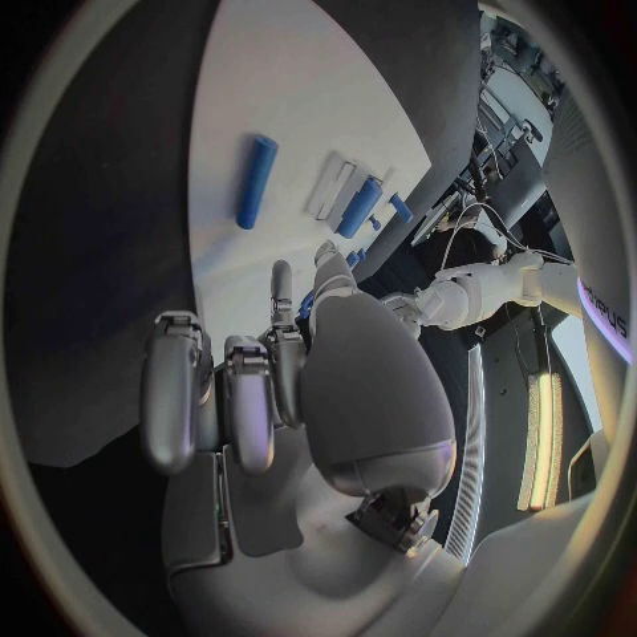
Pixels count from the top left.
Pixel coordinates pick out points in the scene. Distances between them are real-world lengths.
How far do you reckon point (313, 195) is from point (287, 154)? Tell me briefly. Roughly 5.3 cm.
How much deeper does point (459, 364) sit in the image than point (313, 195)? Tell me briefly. 202.5 cm more distance.
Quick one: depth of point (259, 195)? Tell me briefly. About 9.6 cm from the camera.
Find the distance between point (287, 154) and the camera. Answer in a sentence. I'd say 10.2 cm.
